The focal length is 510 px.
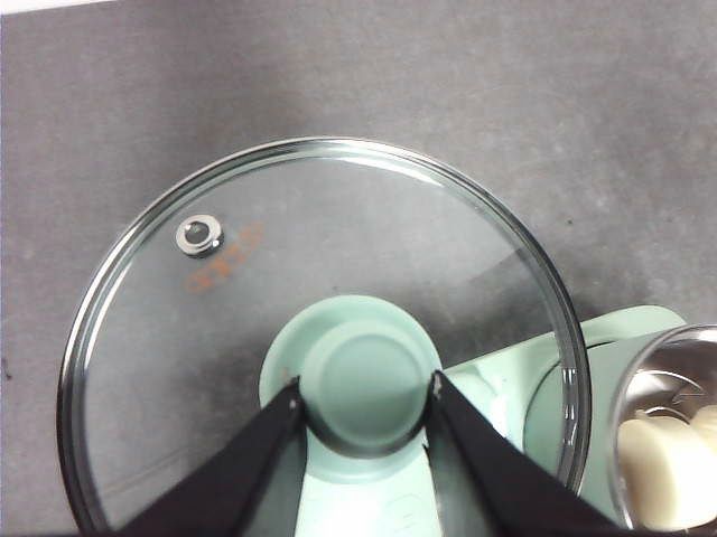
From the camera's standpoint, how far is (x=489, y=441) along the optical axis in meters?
0.088

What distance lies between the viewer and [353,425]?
0.107 metres

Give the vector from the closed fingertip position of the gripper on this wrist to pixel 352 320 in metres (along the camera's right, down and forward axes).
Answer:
(-0.005, -0.017, 0.001)

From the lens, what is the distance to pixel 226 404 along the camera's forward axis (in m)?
0.372

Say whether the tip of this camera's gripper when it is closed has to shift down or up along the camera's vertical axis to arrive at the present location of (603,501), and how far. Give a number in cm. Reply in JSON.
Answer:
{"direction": "down", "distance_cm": 9.3}

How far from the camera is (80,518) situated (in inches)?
5.31

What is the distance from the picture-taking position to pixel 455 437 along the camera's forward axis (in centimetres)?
9.1

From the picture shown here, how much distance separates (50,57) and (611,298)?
0.508 metres

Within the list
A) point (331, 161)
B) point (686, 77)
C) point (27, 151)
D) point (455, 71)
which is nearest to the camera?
point (331, 161)

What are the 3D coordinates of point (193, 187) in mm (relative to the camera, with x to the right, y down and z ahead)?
(-52, -25, 153)

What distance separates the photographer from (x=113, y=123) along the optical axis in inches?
15.90

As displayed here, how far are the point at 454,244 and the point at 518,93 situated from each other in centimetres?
17.3

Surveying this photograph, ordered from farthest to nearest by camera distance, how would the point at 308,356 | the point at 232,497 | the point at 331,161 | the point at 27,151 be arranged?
1. the point at 27,151
2. the point at 331,161
3. the point at 308,356
4. the point at 232,497

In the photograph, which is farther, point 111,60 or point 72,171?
point 111,60

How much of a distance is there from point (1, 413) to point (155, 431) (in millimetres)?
99

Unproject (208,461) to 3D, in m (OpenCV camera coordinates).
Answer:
(-0.026, 0.031, 0.083)

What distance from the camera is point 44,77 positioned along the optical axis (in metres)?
0.403

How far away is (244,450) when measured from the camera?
8.7 centimetres

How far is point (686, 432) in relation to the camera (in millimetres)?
300

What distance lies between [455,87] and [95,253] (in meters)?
0.337

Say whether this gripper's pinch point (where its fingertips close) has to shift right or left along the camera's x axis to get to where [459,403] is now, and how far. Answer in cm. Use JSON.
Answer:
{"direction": "right", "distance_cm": 1.8}

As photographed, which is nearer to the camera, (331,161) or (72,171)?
(331,161)

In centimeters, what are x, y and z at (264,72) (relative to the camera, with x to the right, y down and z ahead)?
(-8.8, -17.1, 44.1)

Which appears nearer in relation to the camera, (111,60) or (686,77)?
(111,60)

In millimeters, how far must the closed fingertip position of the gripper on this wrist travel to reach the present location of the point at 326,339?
19

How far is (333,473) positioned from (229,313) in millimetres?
282

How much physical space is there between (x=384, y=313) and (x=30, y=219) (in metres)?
0.356
